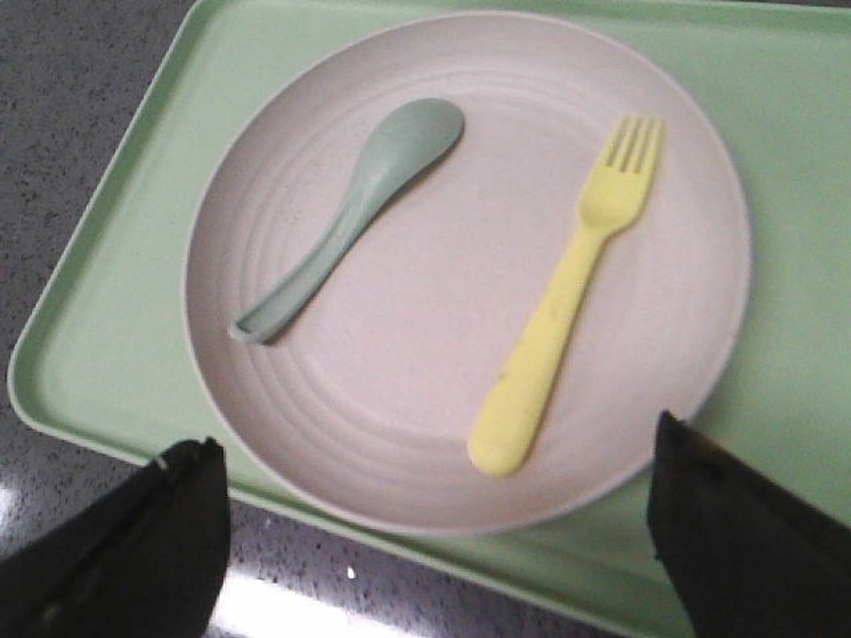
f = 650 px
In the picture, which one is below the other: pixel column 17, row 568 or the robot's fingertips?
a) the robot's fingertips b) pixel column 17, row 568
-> b
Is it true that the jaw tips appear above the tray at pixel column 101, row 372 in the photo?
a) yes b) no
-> b
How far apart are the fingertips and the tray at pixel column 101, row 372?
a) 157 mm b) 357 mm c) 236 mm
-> c
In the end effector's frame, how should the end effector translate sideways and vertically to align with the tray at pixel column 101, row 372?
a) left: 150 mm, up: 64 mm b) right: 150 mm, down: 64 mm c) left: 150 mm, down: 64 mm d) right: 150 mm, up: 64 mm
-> c
